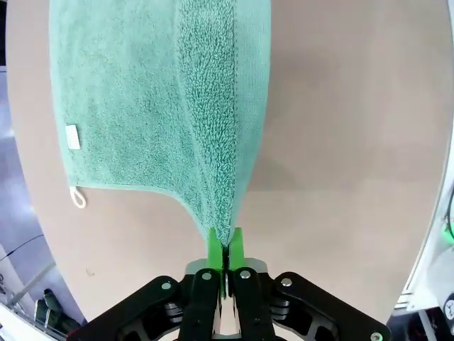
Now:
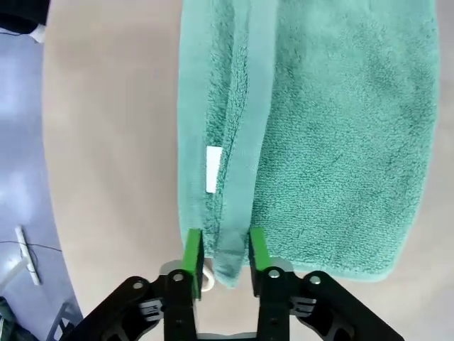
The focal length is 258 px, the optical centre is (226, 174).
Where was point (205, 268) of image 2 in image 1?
[74, 191]
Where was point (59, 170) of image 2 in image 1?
[22, 150]
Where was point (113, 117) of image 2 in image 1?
[33, 120]
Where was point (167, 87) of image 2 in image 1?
[44, 103]
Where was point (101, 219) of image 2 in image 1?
[38, 170]
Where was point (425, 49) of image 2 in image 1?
[135, 31]
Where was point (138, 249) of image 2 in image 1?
[53, 185]
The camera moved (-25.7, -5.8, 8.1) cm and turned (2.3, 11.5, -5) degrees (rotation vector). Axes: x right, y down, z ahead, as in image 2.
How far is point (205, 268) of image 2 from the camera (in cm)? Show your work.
In image 1: (74, 191)
Lens distortion: too large to triangulate
Depth by eye: about 18.6 cm
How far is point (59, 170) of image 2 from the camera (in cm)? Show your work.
In image 1: (22, 150)
Lens distortion: too large to triangulate
Depth by eye: about 17.5 cm
